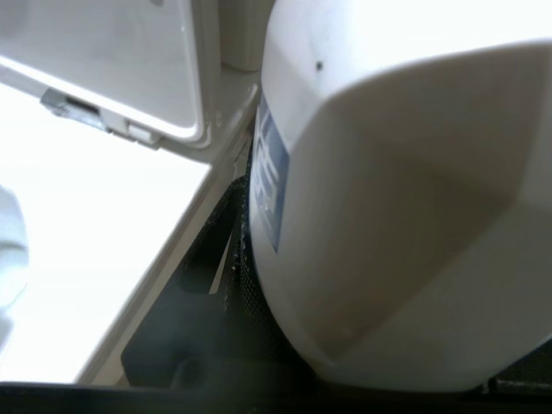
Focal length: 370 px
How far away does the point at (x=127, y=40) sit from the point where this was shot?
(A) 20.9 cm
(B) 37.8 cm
(A)
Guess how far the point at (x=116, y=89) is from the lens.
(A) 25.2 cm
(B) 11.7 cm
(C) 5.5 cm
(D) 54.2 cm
(A)
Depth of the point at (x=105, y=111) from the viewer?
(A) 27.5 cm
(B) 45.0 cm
(A)
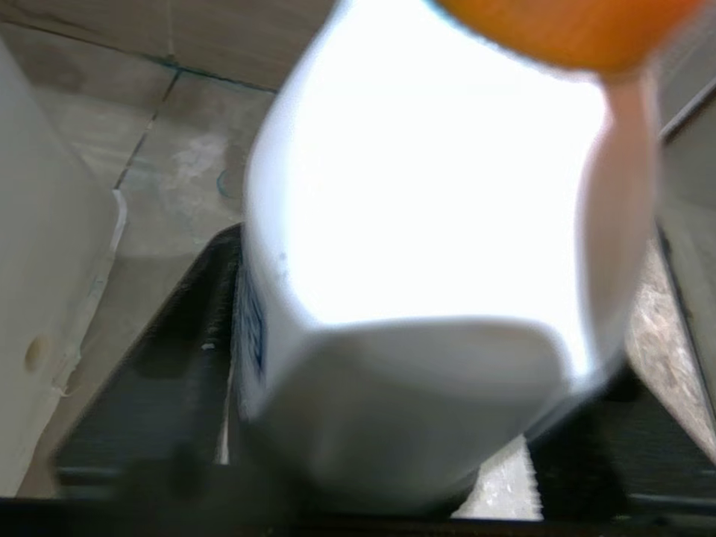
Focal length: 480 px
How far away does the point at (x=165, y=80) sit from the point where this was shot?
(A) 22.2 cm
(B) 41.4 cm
(B)
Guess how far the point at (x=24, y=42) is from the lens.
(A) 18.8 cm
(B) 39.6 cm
(B)
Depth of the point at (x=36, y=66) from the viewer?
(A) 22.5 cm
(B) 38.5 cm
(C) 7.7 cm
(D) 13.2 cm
(B)
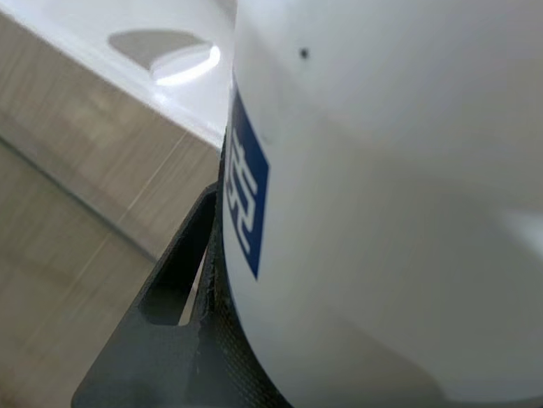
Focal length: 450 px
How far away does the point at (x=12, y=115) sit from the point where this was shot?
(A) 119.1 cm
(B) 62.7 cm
(B)
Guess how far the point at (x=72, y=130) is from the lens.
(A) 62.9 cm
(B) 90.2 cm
(A)
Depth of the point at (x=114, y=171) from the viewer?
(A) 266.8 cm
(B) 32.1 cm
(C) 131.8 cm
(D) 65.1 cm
(D)
